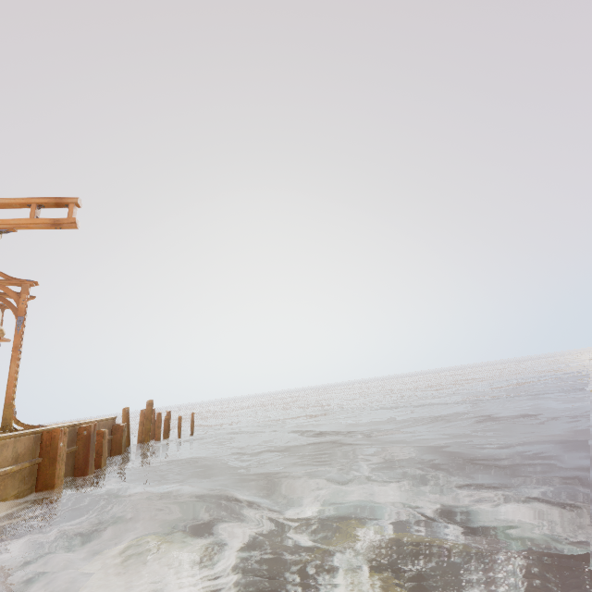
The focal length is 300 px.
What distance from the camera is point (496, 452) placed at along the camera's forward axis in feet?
28.5

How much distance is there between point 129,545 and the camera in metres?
6.01

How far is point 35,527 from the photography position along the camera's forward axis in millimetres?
6836

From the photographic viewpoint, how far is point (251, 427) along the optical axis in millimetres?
23766

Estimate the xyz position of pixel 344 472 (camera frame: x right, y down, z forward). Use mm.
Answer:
(1451, 5265, 8844)

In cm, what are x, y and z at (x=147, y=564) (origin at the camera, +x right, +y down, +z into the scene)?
(-199, 360, 396)

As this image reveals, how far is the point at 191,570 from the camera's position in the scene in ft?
12.9

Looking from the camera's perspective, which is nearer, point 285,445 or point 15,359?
point 15,359

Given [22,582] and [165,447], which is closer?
[22,582]

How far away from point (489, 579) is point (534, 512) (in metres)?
2.63

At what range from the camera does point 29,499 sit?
6898 millimetres

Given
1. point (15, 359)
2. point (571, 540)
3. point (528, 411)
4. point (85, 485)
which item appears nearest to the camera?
point (571, 540)

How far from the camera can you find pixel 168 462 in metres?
14.2

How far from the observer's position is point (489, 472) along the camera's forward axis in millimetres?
7242

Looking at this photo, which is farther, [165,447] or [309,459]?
[165,447]

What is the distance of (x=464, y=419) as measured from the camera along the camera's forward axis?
14570 mm

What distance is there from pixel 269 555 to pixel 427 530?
269cm

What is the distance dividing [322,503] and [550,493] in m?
4.51

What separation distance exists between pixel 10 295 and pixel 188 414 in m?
63.0

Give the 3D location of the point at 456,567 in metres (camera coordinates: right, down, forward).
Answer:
(1.77, 3.00, 3.27)

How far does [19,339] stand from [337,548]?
37.7 feet

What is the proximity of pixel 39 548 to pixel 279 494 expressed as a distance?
5332 mm

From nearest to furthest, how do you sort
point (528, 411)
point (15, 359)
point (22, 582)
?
point (22, 582), point (15, 359), point (528, 411)
